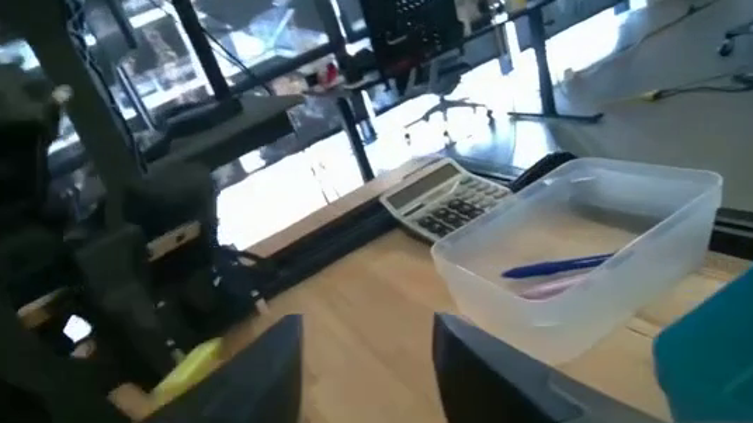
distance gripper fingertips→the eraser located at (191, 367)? 3.0 in
